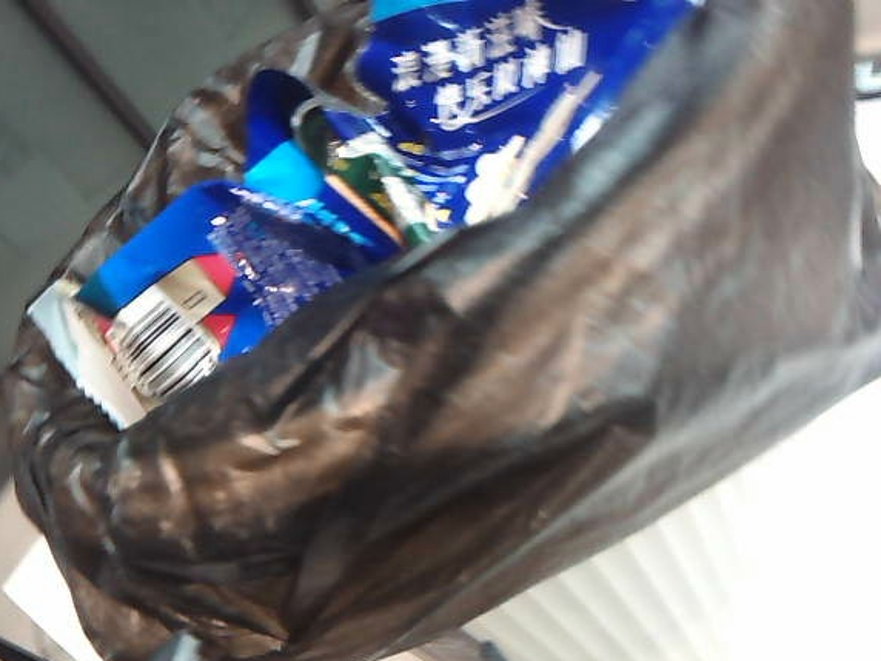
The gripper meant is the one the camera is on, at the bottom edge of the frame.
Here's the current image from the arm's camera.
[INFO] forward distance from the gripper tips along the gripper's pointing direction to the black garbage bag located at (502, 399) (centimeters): 2.7
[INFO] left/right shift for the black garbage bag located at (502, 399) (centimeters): 2.5 to the right
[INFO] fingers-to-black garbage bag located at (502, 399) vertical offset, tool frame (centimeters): 2.2 up
